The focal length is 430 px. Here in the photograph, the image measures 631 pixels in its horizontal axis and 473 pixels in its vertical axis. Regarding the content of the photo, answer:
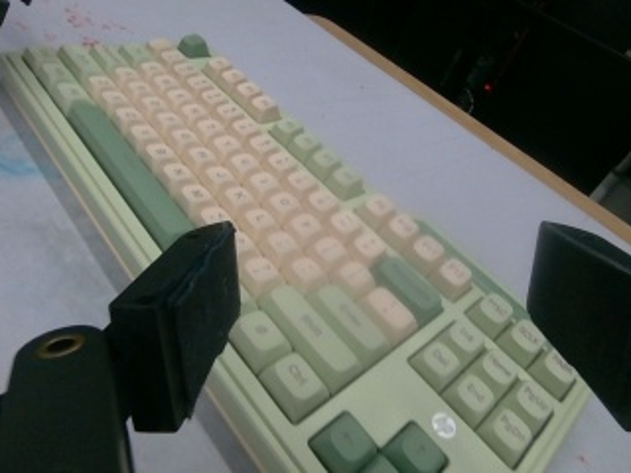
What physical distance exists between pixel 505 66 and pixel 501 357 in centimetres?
192.7

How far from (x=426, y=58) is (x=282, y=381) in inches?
72.03

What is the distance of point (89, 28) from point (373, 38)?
5.204ft

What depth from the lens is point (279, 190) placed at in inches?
9.43

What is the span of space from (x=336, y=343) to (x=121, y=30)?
37.0 cm

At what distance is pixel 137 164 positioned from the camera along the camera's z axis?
0.740 ft

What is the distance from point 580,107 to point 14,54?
5.670ft

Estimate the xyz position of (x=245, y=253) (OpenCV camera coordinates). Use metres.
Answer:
(-0.031, 0.008, 0.199)

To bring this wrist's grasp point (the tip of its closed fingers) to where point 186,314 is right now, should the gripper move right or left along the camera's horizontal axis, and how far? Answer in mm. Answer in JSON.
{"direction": "left", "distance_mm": 39}

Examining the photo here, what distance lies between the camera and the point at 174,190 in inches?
8.74

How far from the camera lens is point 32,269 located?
0.652 feet

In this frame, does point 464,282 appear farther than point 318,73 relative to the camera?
No

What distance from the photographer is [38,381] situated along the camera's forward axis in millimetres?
60

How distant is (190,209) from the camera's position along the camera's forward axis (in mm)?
214

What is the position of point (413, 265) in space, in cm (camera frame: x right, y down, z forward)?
(5.2, 1.5, 22.3)

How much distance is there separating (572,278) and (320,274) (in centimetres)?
12.9

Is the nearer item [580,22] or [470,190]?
[470,190]

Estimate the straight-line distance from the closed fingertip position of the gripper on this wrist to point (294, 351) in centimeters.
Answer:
7.9

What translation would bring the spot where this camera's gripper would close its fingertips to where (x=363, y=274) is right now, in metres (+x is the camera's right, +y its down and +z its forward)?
(0.006, 0.012, 0.095)

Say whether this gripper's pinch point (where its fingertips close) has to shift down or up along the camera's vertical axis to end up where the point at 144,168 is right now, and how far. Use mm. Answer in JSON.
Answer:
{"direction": "up", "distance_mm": 41}

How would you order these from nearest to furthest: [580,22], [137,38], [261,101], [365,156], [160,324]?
[160,324]
[261,101]
[365,156]
[137,38]
[580,22]

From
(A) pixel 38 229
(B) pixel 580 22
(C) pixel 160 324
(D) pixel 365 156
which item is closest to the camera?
(C) pixel 160 324

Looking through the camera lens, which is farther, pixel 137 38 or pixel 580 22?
pixel 580 22

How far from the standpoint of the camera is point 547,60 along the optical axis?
1612 millimetres

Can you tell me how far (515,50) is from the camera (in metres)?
1.734

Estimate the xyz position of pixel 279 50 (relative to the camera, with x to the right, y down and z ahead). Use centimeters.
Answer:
(-3.9, -20.6, 47.8)

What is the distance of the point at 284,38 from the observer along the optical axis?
51.0 centimetres
